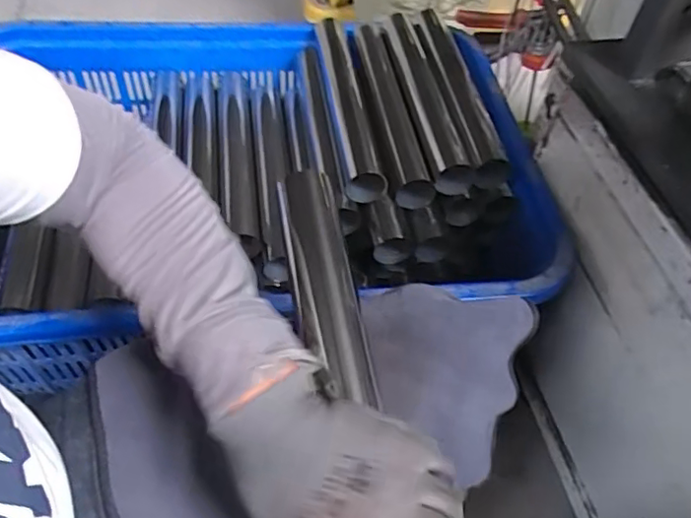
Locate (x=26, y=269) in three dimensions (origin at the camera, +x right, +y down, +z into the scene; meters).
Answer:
(-0.418, 0.015, 0.758)

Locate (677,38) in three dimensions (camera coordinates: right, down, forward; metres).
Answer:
(0.356, -0.235, 0.612)

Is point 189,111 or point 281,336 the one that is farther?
point 189,111

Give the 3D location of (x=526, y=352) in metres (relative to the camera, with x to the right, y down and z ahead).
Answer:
(0.269, 0.138, 0.831)

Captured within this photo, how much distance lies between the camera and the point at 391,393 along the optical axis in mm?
434

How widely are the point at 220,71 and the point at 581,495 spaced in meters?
0.861

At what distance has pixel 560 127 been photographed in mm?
723

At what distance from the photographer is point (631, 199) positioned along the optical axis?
61.8 centimetres

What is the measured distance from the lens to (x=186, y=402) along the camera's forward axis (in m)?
0.459

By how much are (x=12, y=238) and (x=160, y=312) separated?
1.626 feet

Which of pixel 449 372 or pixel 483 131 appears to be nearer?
pixel 449 372

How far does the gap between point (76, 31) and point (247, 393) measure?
83.6 centimetres

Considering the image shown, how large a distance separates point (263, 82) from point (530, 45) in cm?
44.7

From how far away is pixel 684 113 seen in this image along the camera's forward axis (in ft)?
1.964

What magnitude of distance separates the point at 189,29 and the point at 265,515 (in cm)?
84.4

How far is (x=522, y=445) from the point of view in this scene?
0.890 meters

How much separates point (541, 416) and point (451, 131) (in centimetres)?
46.2

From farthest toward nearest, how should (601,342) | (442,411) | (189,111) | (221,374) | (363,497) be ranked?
(189,111) → (601,342) → (442,411) → (221,374) → (363,497)

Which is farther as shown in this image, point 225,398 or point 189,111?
point 189,111

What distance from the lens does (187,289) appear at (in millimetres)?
373

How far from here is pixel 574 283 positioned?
684 mm

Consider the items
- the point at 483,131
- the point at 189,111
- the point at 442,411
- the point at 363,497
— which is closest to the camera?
the point at 363,497

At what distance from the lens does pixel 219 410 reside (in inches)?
13.28
